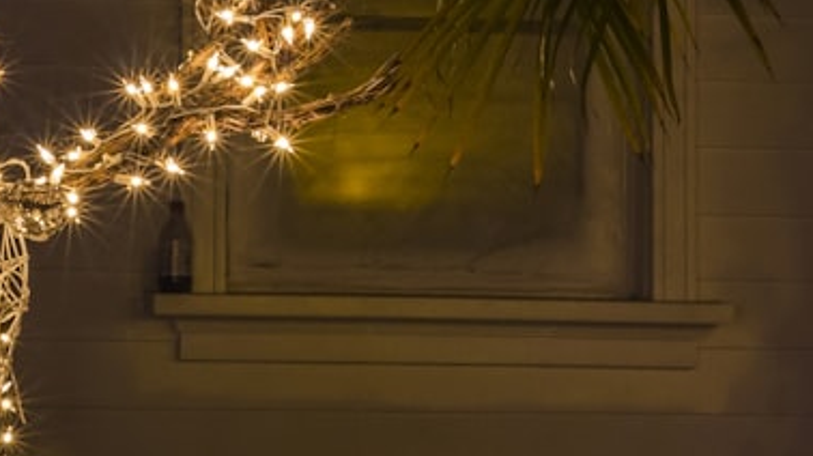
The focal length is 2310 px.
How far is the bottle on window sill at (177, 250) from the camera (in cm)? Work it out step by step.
Endpoints: (175, 195), (175, 294)
Real size: about 30.7 cm
Size in pixels = 294 - 195 = 99 px
Depth = focal length * real size / size in pixels = 2310 * 30.7 / 99 = 716.3 cm
